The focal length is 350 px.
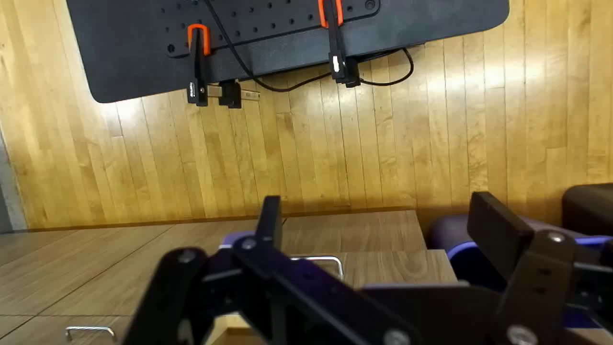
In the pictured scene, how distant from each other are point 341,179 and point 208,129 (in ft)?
1.75

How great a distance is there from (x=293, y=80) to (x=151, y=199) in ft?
2.50

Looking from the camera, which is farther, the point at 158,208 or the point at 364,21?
the point at 158,208

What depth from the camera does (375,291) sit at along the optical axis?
0.09 meters

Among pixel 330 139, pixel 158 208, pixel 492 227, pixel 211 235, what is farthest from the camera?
pixel 158 208

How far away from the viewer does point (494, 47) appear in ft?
3.56

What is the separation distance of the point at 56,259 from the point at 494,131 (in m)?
1.47

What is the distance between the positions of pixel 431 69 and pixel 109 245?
4.001ft

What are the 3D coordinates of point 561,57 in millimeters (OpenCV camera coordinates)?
(761, -336, 1057)

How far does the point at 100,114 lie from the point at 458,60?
134.0cm

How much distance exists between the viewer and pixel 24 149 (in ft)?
4.92

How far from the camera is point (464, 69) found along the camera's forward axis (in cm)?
111.3

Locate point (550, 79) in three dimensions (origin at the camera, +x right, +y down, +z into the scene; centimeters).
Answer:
(73.8, -27.2, 107.4)

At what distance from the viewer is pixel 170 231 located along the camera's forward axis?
4.072ft

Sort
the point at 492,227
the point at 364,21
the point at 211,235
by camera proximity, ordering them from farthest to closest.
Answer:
1. the point at 211,235
2. the point at 364,21
3. the point at 492,227

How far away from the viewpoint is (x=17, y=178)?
1.53 m

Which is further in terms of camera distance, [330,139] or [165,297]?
[330,139]

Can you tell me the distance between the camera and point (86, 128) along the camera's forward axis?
1419 mm

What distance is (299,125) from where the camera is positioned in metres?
1.25

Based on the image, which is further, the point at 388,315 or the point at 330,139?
the point at 330,139

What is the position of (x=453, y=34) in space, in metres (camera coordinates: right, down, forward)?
(0.175, -0.163, 0.426)

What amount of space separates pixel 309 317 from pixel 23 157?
6.193 ft

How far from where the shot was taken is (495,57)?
3.576 ft
